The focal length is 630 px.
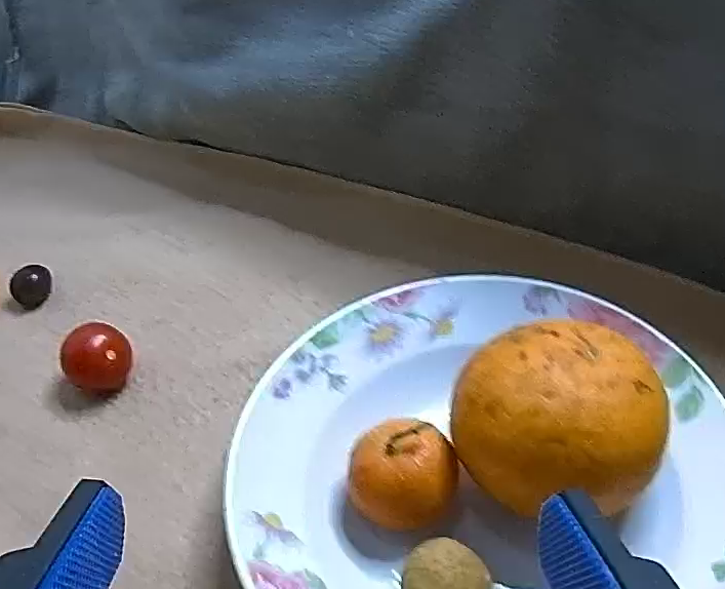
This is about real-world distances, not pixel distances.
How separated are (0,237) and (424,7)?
0.28m

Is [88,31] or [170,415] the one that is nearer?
[170,415]

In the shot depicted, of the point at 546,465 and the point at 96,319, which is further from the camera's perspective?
the point at 96,319

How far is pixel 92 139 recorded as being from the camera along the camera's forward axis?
407 mm

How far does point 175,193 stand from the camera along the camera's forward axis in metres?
0.36

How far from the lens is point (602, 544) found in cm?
9.2

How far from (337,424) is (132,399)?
0.306ft

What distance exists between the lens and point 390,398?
0.24 metres

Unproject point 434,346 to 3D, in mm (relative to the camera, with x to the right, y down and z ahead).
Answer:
(28, 20, 249)

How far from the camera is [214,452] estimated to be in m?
0.23

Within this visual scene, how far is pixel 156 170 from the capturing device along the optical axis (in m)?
0.38

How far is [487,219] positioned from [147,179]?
0.700ft

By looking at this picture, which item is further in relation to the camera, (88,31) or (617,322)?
(88,31)

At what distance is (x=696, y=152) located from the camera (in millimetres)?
228

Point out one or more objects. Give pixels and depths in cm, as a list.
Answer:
- grey blanket (527, 38): 23.3 cm
- mandarin (404, 474): 19.0 cm
- plate (291, 418): 21.8 cm
- small brown fruit (445, 584): 16.8 cm

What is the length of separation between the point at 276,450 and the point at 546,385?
3.60 inches

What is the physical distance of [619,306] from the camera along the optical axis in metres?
0.27

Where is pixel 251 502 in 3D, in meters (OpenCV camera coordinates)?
(-0.034, 0.065, 0.188)
